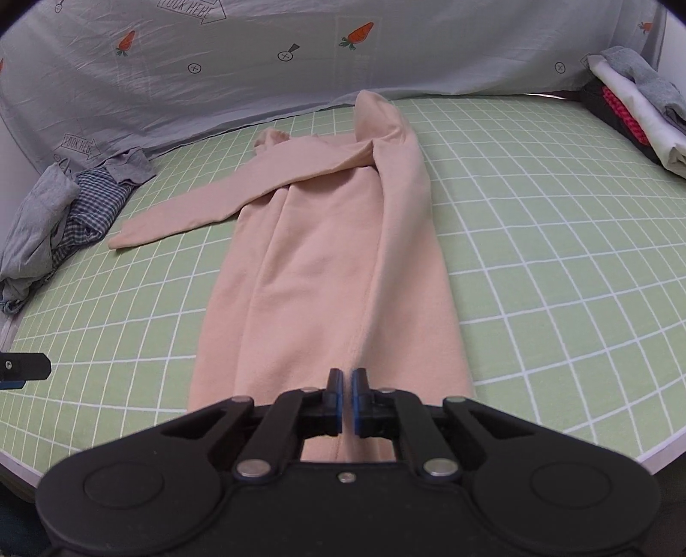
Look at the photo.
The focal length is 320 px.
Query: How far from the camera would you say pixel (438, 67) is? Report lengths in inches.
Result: 18.9 inches.
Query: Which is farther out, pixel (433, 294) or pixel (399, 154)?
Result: Pixel (399, 154).
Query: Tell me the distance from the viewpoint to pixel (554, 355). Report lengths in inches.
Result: 7.3 inches.
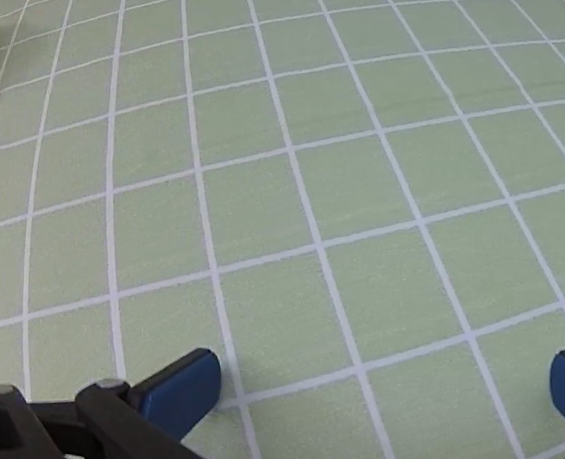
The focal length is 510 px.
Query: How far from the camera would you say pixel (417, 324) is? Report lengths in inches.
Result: 6.3 inches.
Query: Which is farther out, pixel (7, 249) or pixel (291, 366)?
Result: Pixel (7, 249).
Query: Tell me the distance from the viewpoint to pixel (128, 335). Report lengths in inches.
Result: 6.6 inches.
